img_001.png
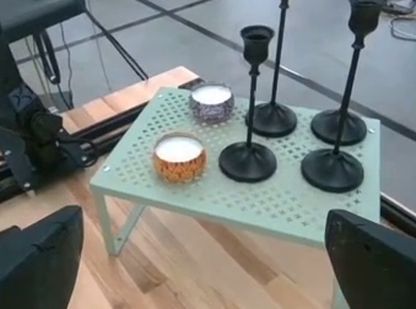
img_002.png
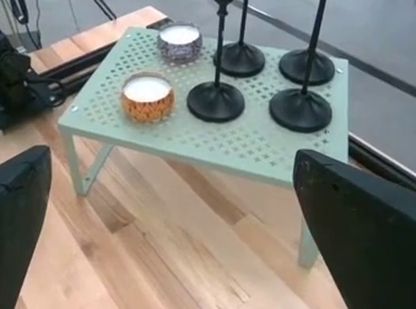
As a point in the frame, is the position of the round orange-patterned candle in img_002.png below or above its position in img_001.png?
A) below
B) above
B)
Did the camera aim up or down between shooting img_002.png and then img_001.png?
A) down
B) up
B)
